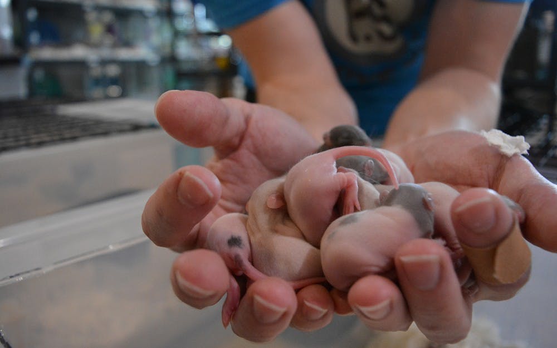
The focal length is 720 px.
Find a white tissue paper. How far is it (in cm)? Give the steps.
Location: (507, 142)
Edge pixels: (480, 132), (527, 150)
Apparent size = √((527 − 480)² + (150 − 132)²) = 50 px
Physical size ≈ 2.6 cm
Depth = focal length × physical size ÷ apparent size = 720 × 2.6 ÷ 50 = 37.4 cm
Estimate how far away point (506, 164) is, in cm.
36.2
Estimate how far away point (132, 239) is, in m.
0.42
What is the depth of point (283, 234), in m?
0.34
